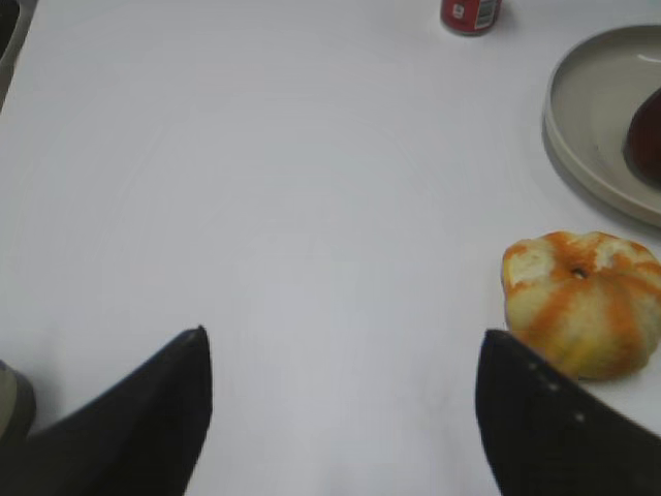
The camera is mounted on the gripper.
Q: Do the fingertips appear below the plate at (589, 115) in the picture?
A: yes
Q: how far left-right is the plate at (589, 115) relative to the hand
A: 21.7 centimeters right
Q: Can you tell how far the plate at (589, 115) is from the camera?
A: 43.9 centimeters
